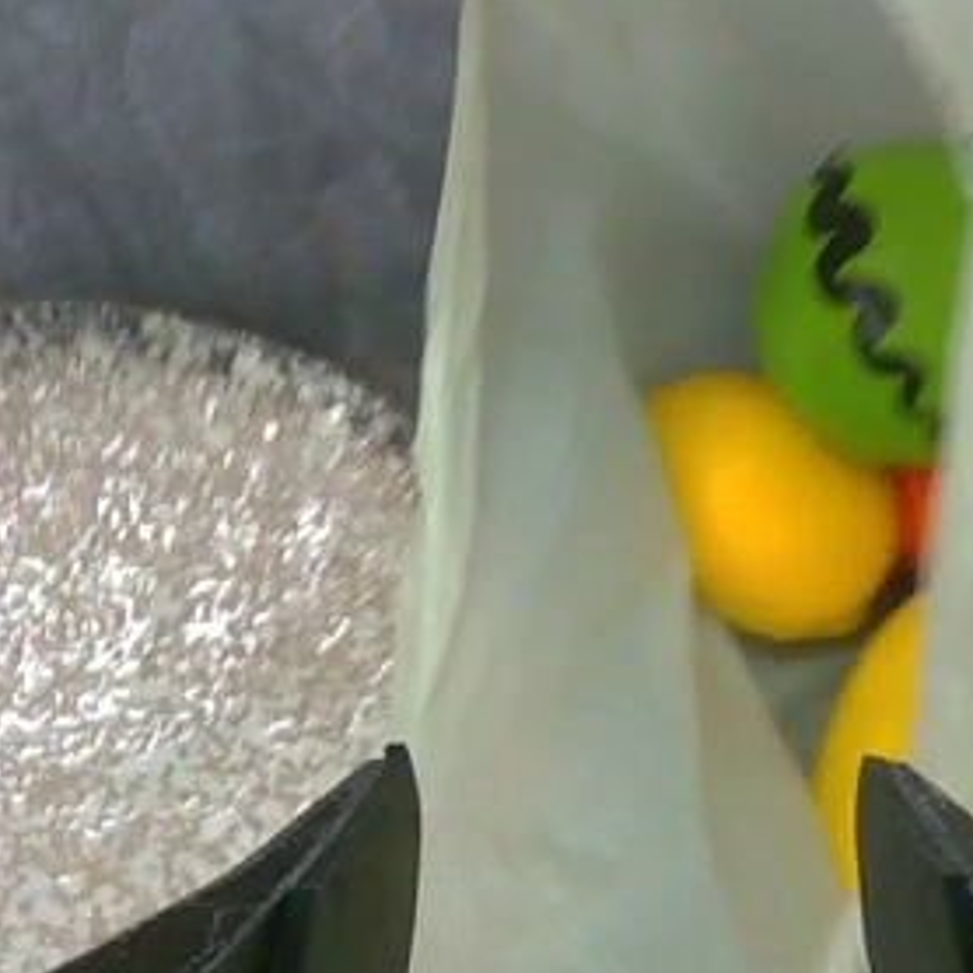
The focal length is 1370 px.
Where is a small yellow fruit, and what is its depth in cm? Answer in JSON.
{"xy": [789, 523], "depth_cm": 37.8}
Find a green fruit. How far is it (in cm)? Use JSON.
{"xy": [866, 250], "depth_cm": 34.1}
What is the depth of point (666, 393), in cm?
39.3
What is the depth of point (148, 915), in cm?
37.3
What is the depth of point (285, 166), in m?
0.424
